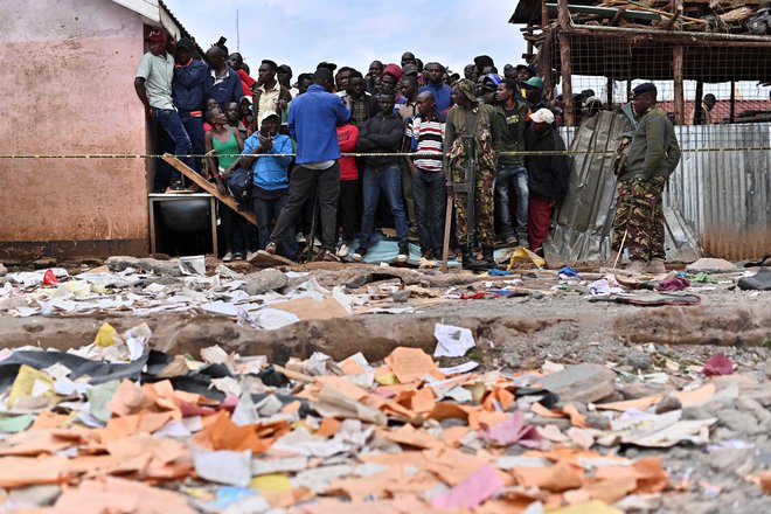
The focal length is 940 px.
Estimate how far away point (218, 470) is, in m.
3.650
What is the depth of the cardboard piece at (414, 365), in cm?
541.0
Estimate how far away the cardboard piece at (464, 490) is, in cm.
344.3
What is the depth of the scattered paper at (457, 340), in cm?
576.6
